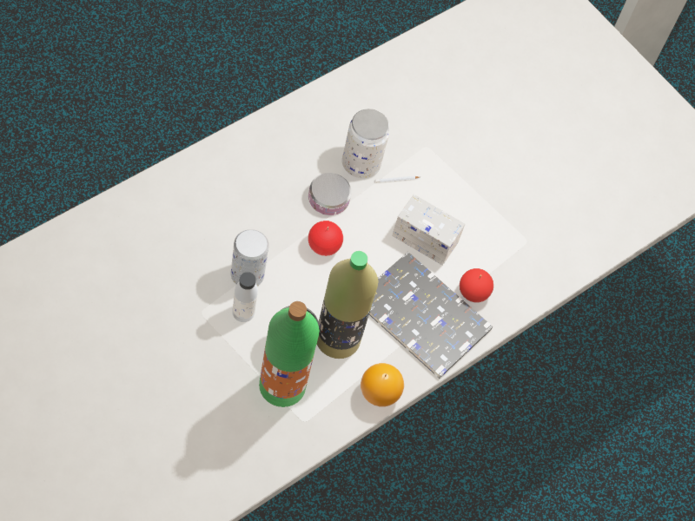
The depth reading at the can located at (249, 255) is 2.57 m.
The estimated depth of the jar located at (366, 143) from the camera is 2.73 m.
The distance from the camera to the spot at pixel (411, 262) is 2.74 m.
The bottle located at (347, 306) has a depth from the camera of 2.44 m.
